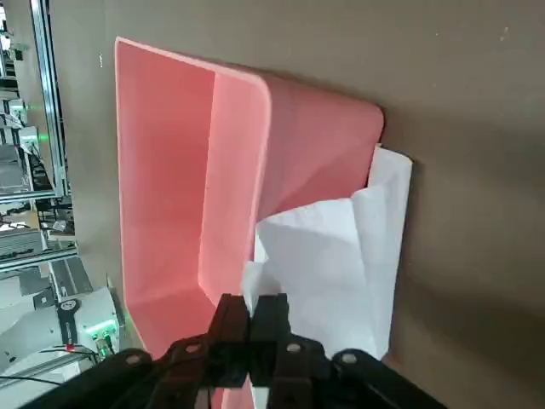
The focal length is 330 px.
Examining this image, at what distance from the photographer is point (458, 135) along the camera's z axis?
0.18 m

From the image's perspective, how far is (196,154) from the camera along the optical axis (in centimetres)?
38.9

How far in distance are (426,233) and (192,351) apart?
0.16 metres

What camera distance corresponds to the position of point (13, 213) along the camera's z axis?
178.99 inches

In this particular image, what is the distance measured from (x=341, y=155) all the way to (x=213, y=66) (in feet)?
0.28

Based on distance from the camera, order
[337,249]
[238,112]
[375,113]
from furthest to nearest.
[238,112], [375,113], [337,249]

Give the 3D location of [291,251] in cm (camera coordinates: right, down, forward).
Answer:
(0.8, 2.3, 17.0)

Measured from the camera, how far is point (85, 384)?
8.6 centimetres

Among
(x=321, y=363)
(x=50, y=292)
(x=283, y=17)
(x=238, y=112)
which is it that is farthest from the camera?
(x=50, y=292)

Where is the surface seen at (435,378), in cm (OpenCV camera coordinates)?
(10.3, 11.0, 21.0)

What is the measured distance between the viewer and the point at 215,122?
37.3cm

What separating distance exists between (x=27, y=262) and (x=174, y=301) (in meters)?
4.04

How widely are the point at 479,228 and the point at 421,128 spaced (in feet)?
0.21

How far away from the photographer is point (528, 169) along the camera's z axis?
0.16 m

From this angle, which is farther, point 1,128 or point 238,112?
point 1,128

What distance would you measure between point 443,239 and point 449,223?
10 millimetres

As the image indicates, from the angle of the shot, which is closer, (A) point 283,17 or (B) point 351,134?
(B) point 351,134

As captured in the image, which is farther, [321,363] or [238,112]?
[238,112]

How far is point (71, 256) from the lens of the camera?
387.8 centimetres

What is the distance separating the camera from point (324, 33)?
0.785 feet

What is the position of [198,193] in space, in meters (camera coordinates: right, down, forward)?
(-0.096, -0.018, 0.415)

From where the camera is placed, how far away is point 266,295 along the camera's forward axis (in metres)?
0.15

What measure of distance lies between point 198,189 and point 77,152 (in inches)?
37.40
